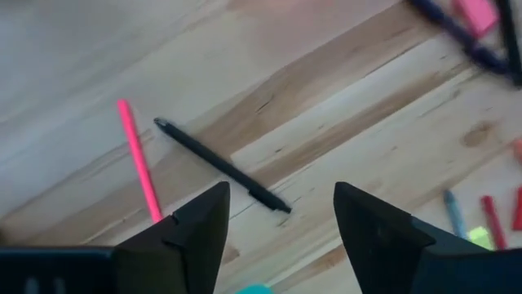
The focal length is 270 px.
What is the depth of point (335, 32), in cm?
23.9
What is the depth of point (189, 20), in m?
0.224
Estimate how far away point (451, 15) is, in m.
0.249
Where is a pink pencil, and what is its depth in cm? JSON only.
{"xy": [124, 106], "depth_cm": 22.5}
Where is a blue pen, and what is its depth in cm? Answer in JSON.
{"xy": [450, 201], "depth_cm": 26.8}
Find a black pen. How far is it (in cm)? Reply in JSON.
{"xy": [258, 192], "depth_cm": 24.4}
